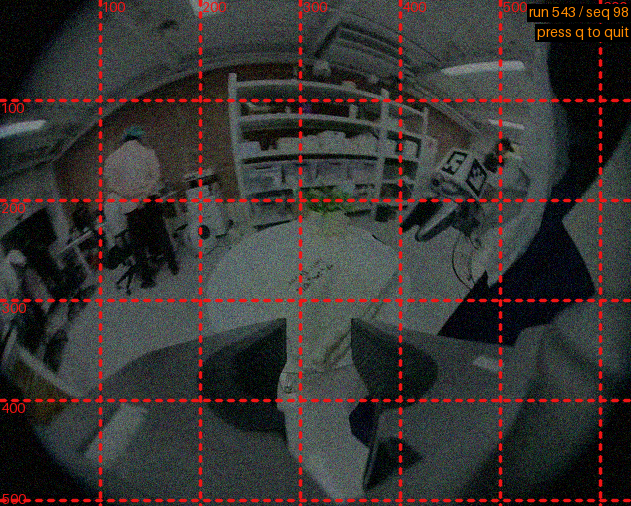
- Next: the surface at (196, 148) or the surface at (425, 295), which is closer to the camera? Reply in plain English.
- The nearer one is the surface at (425, 295).
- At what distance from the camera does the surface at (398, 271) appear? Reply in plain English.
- Estimated at 1.1 ft.
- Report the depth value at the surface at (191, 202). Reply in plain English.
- Roughly 4.9 ft from the viewpoint.
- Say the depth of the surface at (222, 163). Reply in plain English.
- That's 5.8 ft.
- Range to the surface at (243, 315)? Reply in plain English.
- Approximately 0.8 ft.
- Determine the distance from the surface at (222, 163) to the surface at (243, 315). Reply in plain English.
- About 7.9 ft, straight-line.
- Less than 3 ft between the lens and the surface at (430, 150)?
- No.
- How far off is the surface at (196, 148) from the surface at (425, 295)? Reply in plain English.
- I'd say 10.5 ft.
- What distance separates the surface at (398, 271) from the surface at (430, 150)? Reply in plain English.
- I'd say 10.7 ft.
